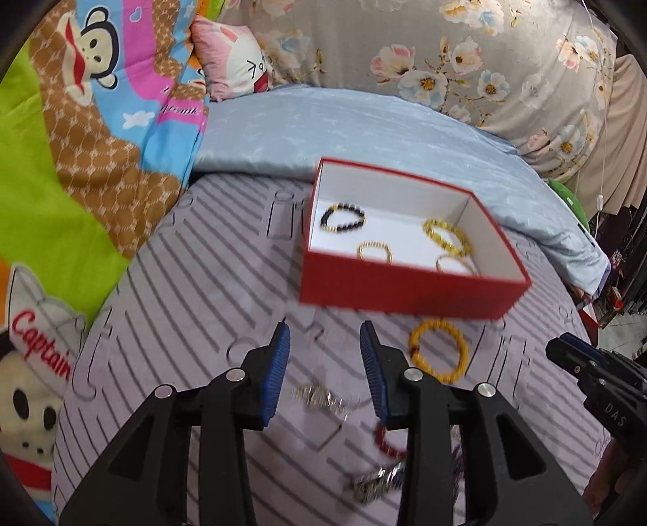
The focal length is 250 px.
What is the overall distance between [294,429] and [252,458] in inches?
1.49

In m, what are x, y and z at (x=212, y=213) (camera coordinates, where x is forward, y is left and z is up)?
(0.292, 0.142, 0.063)

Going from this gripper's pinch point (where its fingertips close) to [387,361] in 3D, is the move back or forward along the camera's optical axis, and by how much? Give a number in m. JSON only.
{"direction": "back", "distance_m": 0.045}

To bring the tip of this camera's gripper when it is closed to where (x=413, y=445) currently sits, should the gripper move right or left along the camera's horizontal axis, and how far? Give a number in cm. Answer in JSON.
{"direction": "right", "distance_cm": 2.3}

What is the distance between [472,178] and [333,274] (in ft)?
1.485

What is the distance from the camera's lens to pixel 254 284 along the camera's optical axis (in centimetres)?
22.8

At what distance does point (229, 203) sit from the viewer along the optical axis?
0.311 meters

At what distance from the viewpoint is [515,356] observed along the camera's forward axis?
0.199 meters

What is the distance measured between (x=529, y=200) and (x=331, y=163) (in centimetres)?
56.7

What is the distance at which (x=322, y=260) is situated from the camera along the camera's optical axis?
180 millimetres

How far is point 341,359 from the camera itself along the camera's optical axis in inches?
7.42

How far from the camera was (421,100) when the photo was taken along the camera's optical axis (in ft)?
2.933

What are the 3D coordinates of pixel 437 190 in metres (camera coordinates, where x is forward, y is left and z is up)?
(0.321, -0.164, 0.104)

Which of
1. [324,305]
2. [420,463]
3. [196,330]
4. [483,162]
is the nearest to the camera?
[420,463]

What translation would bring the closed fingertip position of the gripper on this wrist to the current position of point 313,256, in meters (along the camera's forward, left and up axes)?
(0.048, 0.007, 0.039)

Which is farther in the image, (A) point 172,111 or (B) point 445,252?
(A) point 172,111

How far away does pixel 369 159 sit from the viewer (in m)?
0.395

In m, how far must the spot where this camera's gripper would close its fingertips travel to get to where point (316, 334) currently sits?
0.075

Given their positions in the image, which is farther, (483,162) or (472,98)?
(472,98)

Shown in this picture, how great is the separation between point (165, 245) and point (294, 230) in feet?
0.508

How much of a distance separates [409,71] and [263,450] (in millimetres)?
1221

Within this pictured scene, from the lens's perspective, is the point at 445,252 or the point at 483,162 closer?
the point at 445,252

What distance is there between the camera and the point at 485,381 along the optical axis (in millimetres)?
180

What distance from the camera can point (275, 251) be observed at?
26.2 cm

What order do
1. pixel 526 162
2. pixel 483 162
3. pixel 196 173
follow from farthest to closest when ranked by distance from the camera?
1. pixel 526 162
2. pixel 483 162
3. pixel 196 173

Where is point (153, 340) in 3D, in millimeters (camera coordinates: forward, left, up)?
(167, 143, -66)

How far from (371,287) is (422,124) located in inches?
33.09
